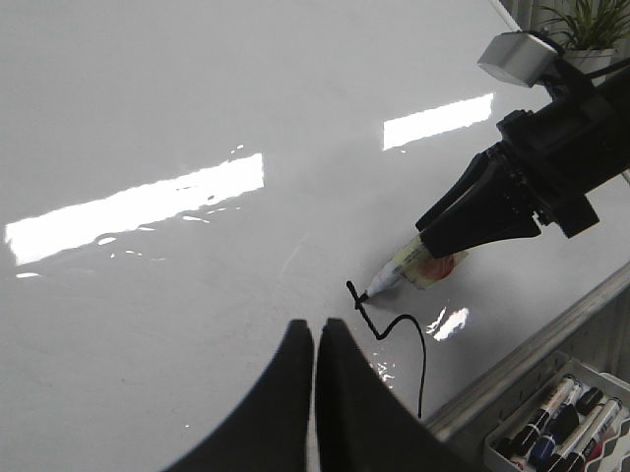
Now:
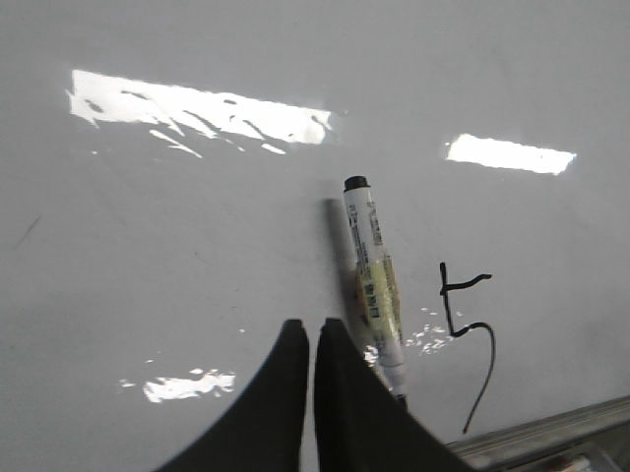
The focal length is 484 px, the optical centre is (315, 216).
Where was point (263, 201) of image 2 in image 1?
[165, 307]
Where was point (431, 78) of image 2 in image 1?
[277, 134]
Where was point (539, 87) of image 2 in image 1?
[376, 95]
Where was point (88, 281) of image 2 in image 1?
[36, 447]
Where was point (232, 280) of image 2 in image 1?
[164, 387]
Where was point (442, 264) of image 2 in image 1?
[348, 282]
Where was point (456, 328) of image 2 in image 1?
[380, 331]
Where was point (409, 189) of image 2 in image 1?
[294, 234]
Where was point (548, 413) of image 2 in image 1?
[492, 363]
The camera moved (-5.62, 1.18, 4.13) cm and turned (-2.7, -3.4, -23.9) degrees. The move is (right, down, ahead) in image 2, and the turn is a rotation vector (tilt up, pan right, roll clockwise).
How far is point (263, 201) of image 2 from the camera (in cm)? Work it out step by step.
Match in image 1: (165, 307)
Lens distortion: small
Corrected for the turn = (165, 307) rotated by (2.7, 3.4, 23.9) degrees = (177, 222)
Shift in x = 177 − 263 = -86 px
Pixels from centre = 177 − 315 = -138 px
Depth = (focal length × move right − pixels from centre × move ahead) ÷ shift = (484 × (-5.62) − (-138) × 4.13) ÷ (-86) = (-2720.08 − (-569.94)) ÷ (-86) = -2150.14 ÷ (-86) = 25.0 cm
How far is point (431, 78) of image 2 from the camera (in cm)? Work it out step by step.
Match in image 1: (277, 134)
Lens distortion: small
Corrected for the turn = (277, 134) rotated by (2.7, 3.4, 23.9) degrees = (346, 109)
Shift in x = 346 − 431 = -85 px
Pixels from centre = 346 − 315 = 31 px
Depth = (focal length × move right − pixels from centre × move ahead) ÷ shift = (484 × (-5.62) − 31 × 4.13) ÷ (-85) = (-2720.08 − 128.03) ÷ (-85) = -2848.11 ÷ (-85) = 33.5 cm
